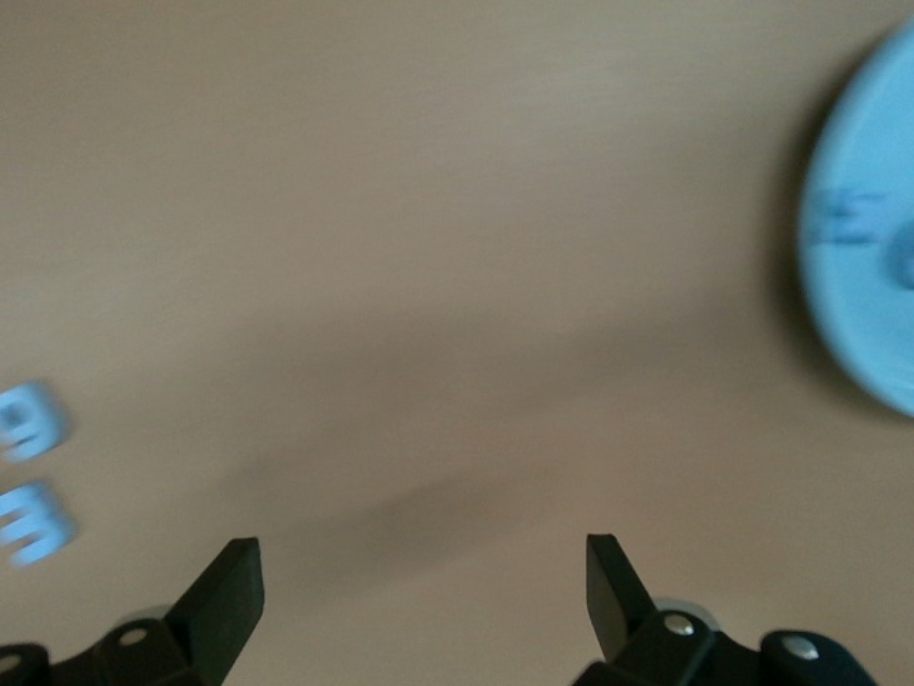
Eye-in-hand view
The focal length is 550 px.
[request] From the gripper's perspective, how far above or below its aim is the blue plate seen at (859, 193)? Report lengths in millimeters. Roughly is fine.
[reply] Up by 117 millimetres.
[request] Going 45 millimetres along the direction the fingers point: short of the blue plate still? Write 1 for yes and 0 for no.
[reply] 1
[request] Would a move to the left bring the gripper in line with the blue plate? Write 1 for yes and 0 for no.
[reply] 0
